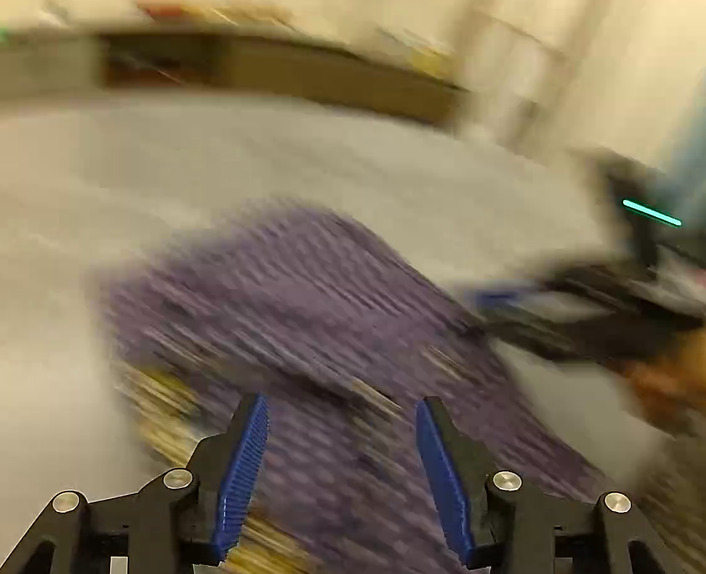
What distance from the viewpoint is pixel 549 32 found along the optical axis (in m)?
1.516

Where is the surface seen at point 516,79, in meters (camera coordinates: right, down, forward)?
(0.850, -1.081, 1.722)

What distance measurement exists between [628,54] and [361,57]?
1.372 m

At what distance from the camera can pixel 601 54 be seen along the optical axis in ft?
4.862

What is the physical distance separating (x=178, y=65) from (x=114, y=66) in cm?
27.0

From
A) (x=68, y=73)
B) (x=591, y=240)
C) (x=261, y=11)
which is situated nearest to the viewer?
(x=591, y=240)

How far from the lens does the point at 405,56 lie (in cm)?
168.1

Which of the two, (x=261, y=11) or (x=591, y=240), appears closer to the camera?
(x=591, y=240)

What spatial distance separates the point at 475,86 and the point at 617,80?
0.785 meters

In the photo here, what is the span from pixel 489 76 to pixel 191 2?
4.905ft

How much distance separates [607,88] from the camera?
152.4 cm

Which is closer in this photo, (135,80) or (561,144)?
(135,80)

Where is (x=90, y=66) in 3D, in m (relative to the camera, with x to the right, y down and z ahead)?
(-0.985, -0.858, 1.083)

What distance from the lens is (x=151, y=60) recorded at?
123.9cm

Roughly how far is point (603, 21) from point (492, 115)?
895 mm

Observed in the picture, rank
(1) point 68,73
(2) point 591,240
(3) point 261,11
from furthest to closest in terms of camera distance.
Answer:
(3) point 261,11 → (1) point 68,73 → (2) point 591,240

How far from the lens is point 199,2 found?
1.299m

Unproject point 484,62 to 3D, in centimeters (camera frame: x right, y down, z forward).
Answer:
(70.0, -119.4, 177.1)

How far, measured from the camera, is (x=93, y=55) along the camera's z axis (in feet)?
3.478

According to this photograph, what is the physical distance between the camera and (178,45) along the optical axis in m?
1.244

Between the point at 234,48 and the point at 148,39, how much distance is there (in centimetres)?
35.7

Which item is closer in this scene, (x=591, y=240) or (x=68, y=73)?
(x=591, y=240)

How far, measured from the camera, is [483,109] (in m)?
1.875
